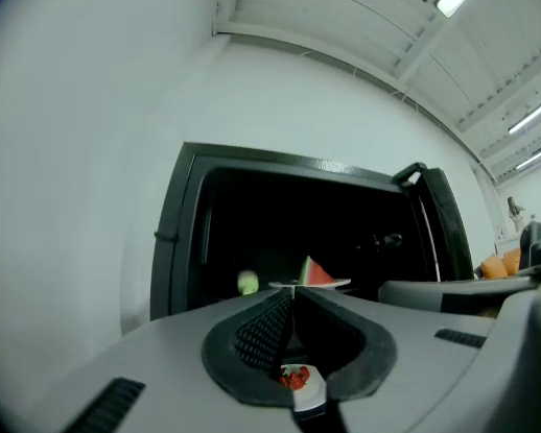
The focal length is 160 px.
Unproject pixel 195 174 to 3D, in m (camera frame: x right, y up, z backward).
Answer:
(-0.074, 0.040, -0.148)

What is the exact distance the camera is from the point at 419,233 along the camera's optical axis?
183 mm

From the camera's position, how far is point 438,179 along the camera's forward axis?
16.9cm

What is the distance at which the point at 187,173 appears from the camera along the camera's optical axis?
0.147 metres

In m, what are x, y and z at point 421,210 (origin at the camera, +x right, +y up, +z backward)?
(0.245, 0.009, -0.191)

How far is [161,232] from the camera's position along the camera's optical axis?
12.7cm

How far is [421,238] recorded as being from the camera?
18.0cm

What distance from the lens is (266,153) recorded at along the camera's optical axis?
6.73 inches

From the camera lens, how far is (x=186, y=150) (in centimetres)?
15.4

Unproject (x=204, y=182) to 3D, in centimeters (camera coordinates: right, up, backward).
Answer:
(-6.6, 3.4, -15.1)

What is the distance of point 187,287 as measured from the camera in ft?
0.400

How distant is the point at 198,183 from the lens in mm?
147
